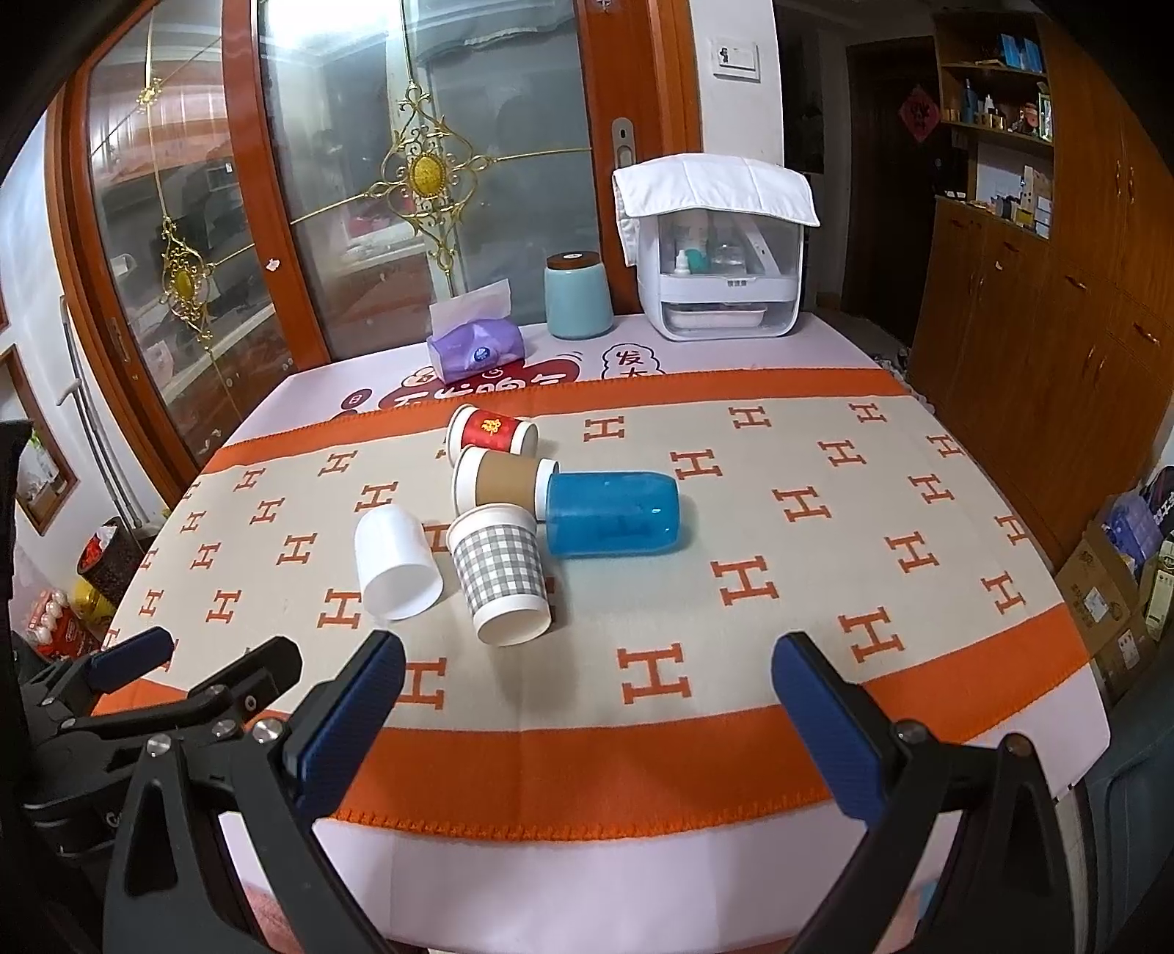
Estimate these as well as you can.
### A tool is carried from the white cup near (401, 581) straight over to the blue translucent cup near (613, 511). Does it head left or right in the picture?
right

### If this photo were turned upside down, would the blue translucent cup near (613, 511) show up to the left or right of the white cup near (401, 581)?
left

